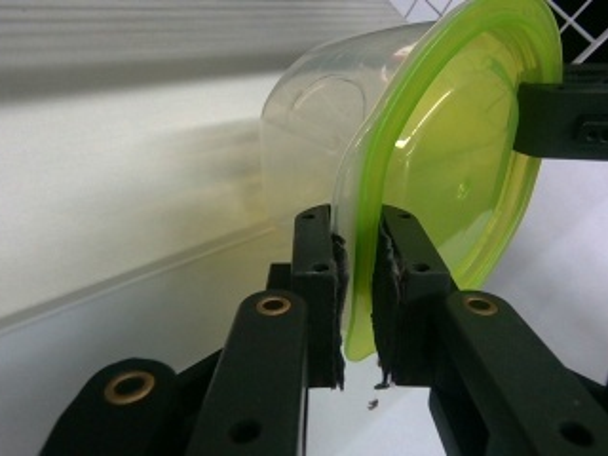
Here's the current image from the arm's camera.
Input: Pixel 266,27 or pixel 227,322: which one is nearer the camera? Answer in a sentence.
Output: Of the two, pixel 266,27 and pixel 227,322, the one nearest the camera is pixel 227,322.
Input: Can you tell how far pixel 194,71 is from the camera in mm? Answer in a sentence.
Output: The image puts pixel 194,71 at a depth of 201 millimetres.
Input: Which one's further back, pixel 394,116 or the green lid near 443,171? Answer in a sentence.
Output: Of pixel 394,116 and the green lid near 443,171, the one farther from the camera is the green lid near 443,171.
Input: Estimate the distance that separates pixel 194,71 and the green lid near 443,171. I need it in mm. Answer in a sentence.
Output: Pixel 194,71 and the green lid near 443,171 are 137 millimetres apart.
